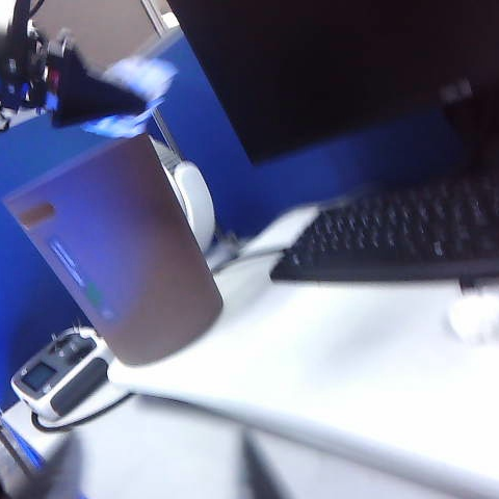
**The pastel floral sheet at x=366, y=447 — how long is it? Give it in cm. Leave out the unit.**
not found

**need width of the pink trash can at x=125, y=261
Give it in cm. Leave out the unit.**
16.7

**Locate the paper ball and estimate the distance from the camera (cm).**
x=477, y=317, 35.0 centimeters

